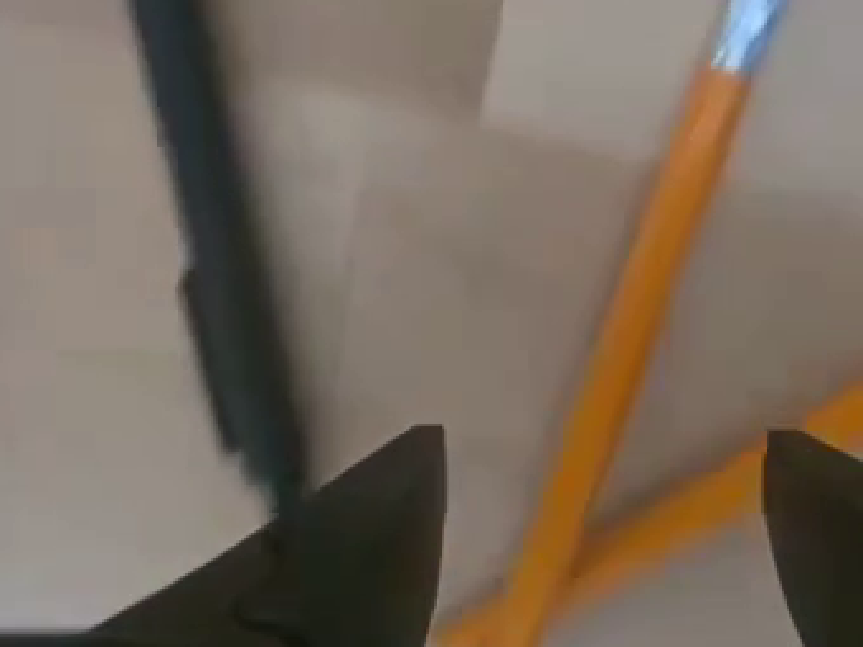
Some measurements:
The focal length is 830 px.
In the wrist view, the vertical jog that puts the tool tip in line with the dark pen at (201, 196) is 3 centimeters up.
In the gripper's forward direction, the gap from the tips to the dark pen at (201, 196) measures 3 centimeters.
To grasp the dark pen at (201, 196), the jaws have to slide left.
